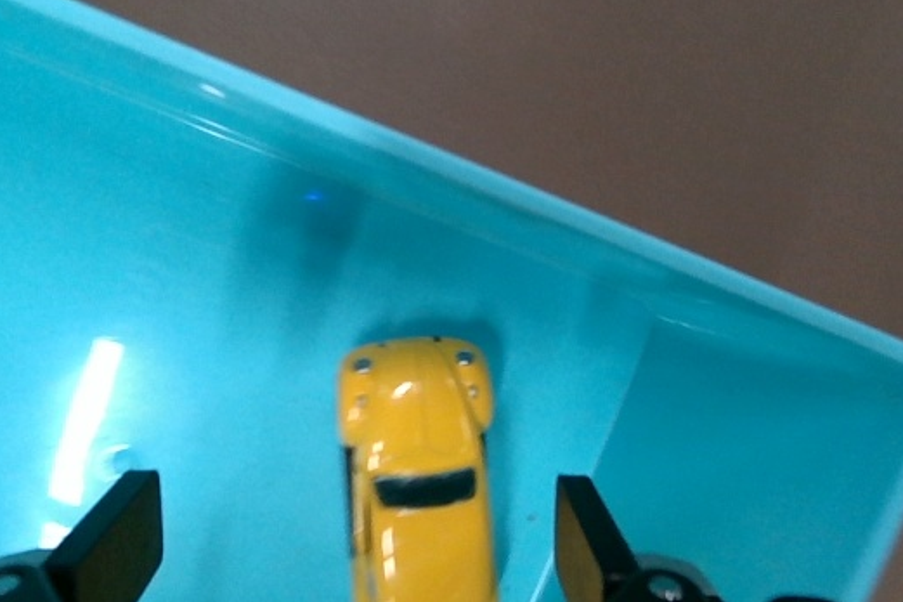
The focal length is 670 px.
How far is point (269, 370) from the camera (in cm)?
22.5
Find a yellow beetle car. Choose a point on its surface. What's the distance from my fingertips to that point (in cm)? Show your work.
Where the fingertips would meet: pixel (365, 490), depth ≈ 16.4 cm
Yellow beetle car: pixel (418, 493), depth ≈ 20.2 cm
Forward = object depth − fingertip depth = 20.2 − 16.4 = 3.8 cm
Right of the fingertips ≈ 1.3 cm
Down from the fingertips ≈ 1.5 cm
Distance = √(forward² + right² + down²) = √(3.8² + 1.3² + 1.5²) = 4.3 cm
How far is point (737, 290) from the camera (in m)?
0.141
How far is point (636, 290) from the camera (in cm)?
22.8
